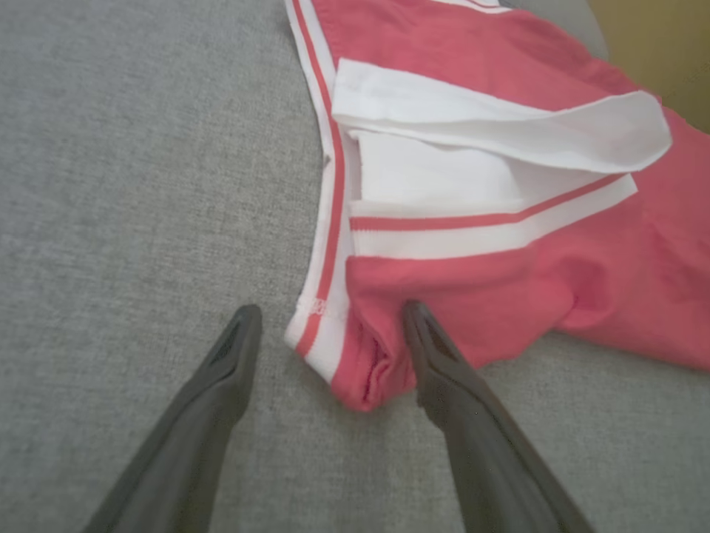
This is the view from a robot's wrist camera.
Query: Can you tell me which is farther away, the white sleeve panel at 501,123 or the spot at pixel 115,400?
Result: The white sleeve panel at 501,123 is further.
Query: Estimate the camera's range to the spot at pixel 17,426. Use mm. A rough figure will do.
Result: Its depth is about 71 millimeters.
Query: So how far away from us is the spot at pixel 637,141 in this picture (mm)? A rough figure will do.
Result: Depth: 139 millimeters.
Query: I need to know: is the spot at pixel 92,341 nearer the camera than the spot at pixel 156,195 is? Answer yes or no.
Result: Yes.
Query: Not the pixel distance, the real one: how far is the spot at pixel 92,341 from the white sleeve panel at 501,123 (mm)? A rough figure will do.
Result: The distance is about 148 millimeters.
Query: Where along the depth axis is the spot at pixel 24,186, counting from the camera (mm)? A rough figure will do.
Result: I'd estimate 89 millimeters.
